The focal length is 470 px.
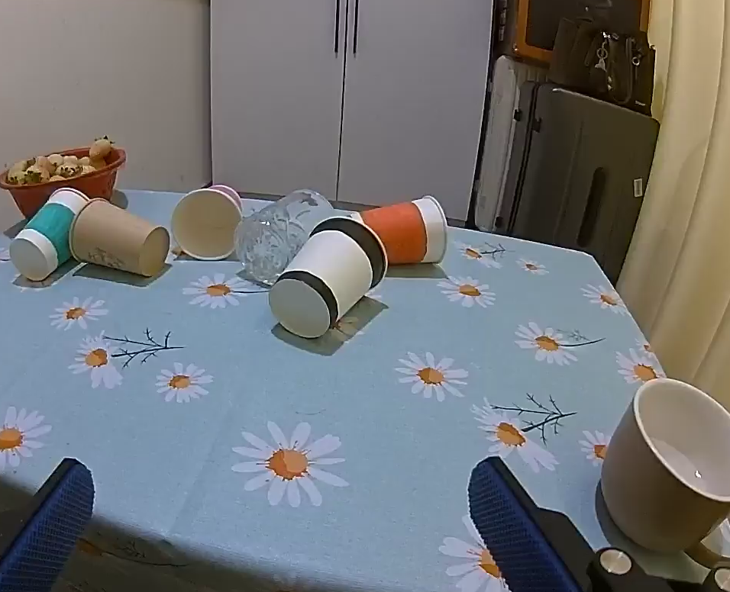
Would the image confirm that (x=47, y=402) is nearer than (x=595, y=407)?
Yes

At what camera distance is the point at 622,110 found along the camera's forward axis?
101.3cm

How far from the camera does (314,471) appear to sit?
10.02 inches

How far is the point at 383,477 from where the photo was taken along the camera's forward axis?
257 mm

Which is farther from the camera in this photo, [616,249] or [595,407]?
[616,249]

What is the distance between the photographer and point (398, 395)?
32.2 cm

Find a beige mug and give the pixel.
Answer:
[677, 470]

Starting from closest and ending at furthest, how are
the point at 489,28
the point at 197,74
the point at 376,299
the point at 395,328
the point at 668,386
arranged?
the point at 668,386 → the point at 395,328 → the point at 376,299 → the point at 489,28 → the point at 197,74

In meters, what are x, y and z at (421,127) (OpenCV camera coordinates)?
(0.215, -0.596, 1.594)

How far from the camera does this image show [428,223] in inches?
18.24

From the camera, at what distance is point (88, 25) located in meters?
0.87

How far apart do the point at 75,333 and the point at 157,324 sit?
0.07 meters

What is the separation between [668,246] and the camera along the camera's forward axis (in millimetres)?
1020

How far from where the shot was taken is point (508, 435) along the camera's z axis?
298mm

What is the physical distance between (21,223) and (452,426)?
60.1 cm

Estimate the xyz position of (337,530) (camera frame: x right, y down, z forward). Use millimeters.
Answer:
(-11, 121, 222)

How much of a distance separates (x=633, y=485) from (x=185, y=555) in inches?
9.56

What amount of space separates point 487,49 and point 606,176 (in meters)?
0.65
